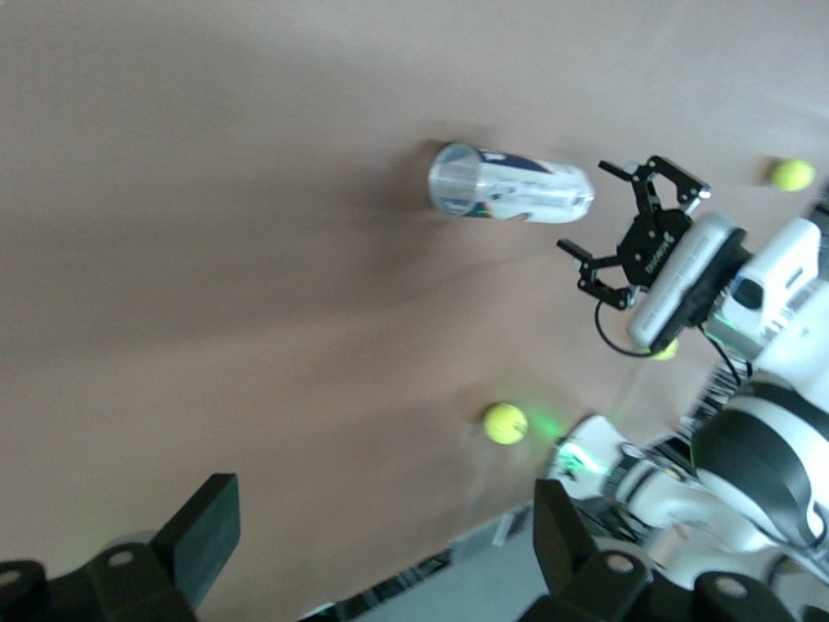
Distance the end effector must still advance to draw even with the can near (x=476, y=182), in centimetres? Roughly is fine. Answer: Approx. 36 centimetres.
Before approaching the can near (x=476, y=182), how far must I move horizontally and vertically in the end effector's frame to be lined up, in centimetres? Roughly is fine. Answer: 7 centimetres to the right; 17 centimetres up.
